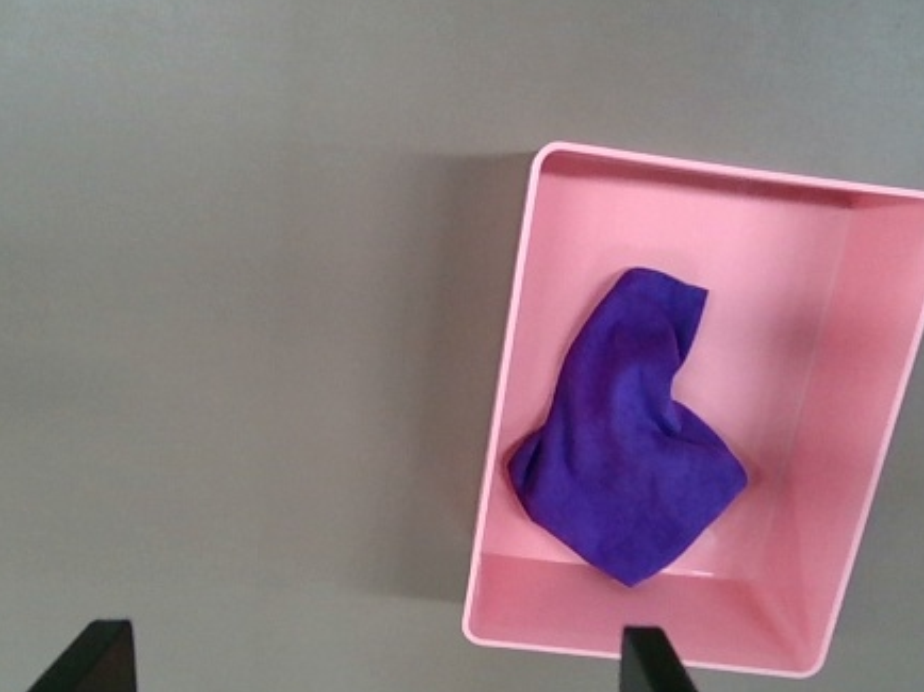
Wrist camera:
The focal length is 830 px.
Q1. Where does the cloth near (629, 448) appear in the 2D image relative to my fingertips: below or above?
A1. Above.

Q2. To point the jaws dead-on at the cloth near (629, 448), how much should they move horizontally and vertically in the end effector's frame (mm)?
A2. Right 144 mm, down 59 mm.

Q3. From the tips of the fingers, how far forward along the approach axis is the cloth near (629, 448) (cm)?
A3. 40.0 cm.

